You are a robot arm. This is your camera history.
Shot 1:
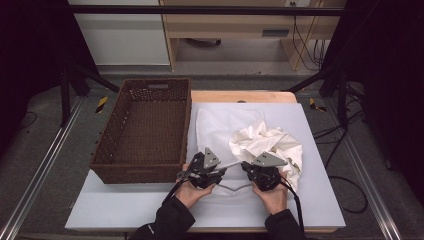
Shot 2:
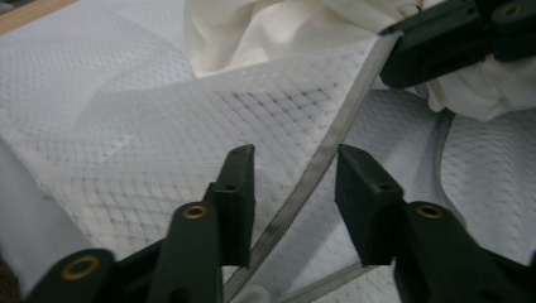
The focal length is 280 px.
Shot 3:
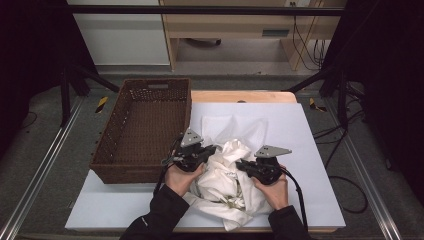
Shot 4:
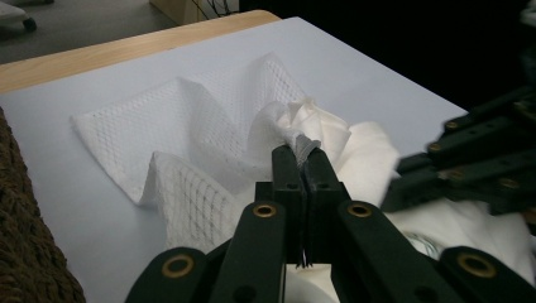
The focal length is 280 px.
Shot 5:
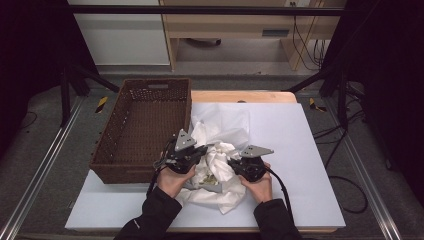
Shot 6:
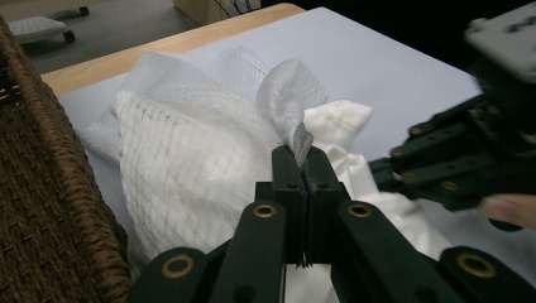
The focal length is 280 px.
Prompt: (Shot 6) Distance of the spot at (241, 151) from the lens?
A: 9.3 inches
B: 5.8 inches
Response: B

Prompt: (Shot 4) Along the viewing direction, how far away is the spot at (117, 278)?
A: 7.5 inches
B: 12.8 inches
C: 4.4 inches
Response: A

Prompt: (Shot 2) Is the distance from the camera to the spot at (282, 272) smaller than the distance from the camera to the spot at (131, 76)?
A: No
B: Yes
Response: B

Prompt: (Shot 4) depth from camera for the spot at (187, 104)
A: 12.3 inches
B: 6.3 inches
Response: A

